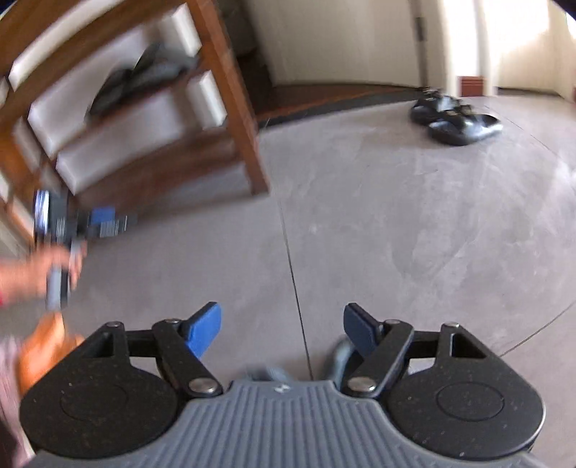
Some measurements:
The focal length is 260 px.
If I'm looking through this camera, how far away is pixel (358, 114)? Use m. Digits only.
0.732

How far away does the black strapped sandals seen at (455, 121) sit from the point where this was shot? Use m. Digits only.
0.506

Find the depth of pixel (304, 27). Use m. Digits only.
0.907

